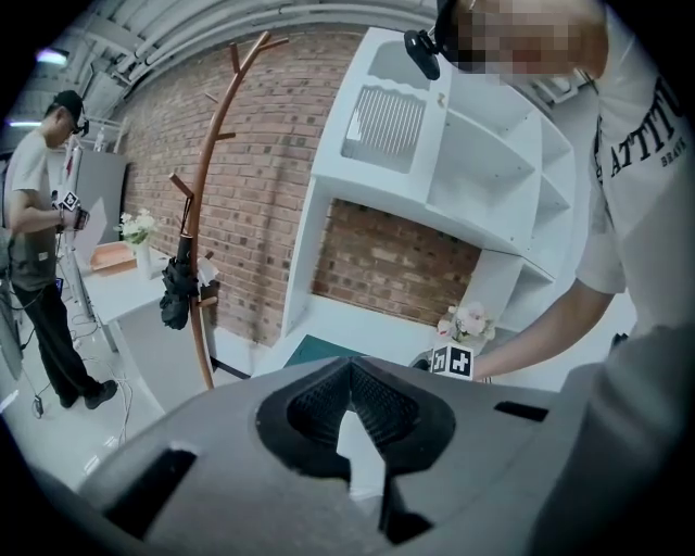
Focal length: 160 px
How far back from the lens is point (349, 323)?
73.0 cm.
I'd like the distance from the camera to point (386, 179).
35.8 cm.
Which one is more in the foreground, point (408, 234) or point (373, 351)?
Point (373, 351).
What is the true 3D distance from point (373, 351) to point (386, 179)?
55.9 cm.
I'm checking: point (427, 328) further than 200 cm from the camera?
No.
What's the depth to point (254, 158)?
64.1 cm.
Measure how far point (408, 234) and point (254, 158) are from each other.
83.5 cm.
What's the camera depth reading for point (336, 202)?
68.3 cm.
